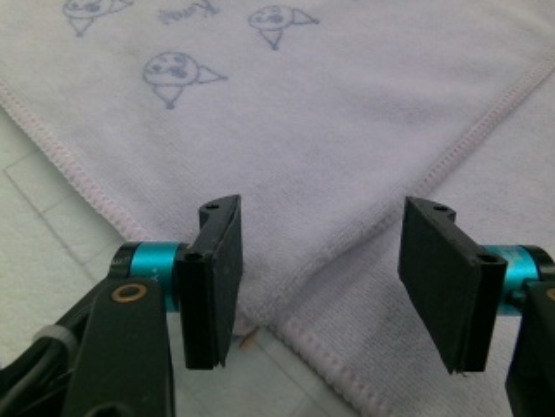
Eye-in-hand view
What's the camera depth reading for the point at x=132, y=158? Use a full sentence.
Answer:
Judging by eye, the point at x=132, y=158 is 0.118 m from the camera.
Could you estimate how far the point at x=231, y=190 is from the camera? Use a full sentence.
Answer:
The distance between the camera and the point at x=231, y=190 comes out to 0.112 m.
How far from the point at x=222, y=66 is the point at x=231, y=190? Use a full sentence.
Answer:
The distance of the point at x=231, y=190 from the point at x=222, y=66 is about 0.069 m.
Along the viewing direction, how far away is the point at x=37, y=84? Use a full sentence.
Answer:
The camera sees the point at x=37, y=84 at a depth of 0.148 m.
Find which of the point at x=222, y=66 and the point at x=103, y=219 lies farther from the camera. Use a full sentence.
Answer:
Of the point at x=222, y=66 and the point at x=103, y=219, the one farther from the camera is the point at x=222, y=66.
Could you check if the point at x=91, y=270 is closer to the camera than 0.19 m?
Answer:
Yes.
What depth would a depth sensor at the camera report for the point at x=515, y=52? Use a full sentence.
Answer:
The distance between the lens and the point at x=515, y=52 is 0.175 m.
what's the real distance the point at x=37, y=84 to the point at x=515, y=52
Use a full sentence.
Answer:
Going straight from the point at x=37, y=84 to the point at x=515, y=52 covers 0.210 m.
